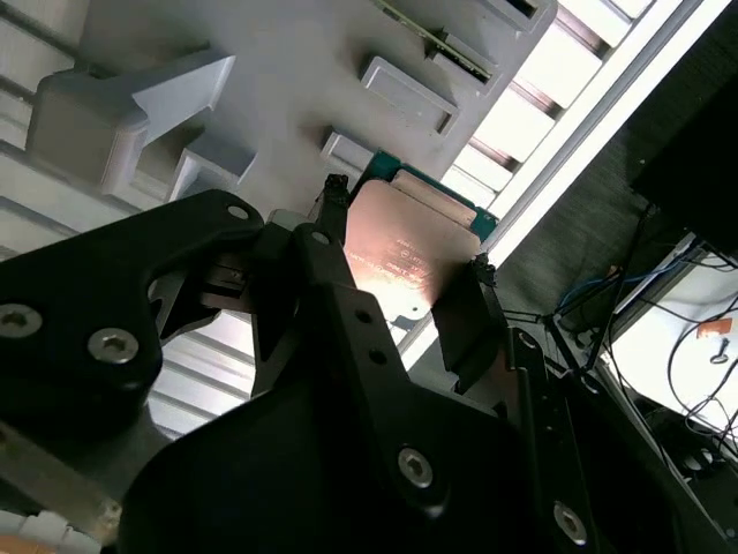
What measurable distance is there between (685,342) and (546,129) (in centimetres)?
130.0

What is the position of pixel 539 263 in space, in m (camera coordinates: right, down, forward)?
(0.497, -0.033, 1.320)

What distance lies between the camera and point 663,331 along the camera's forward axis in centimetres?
125.7

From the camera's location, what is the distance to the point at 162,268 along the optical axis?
0.267 ft

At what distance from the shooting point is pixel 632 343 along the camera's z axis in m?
1.28

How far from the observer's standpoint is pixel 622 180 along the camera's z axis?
3.875 feet

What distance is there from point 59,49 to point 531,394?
30.7cm

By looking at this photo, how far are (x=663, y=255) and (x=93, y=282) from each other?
145.7cm

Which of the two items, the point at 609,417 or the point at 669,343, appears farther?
the point at 669,343

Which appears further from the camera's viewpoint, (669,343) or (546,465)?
(669,343)

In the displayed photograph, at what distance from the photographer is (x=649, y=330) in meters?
1.25

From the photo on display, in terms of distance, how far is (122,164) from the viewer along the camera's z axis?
147 mm

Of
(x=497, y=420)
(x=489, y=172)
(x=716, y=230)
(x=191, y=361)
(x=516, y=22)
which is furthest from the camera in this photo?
(x=716, y=230)

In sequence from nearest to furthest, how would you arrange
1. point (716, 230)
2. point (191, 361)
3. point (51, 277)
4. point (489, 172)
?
point (51, 277), point (489, 172), point (191, 361), point (716, 230)

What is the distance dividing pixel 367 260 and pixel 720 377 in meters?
1.64

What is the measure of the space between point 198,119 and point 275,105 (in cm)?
4.7

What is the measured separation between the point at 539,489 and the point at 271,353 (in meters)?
0.06

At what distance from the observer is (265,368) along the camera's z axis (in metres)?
0.10

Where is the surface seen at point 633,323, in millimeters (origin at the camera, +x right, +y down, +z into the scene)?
(730, 133, 1242)

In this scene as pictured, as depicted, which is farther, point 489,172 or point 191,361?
point 191,361

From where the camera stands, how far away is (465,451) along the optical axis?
0.08 meters

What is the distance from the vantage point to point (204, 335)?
0.37 metres

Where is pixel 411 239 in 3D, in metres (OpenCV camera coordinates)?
(0.014, -0.011, 0.142)
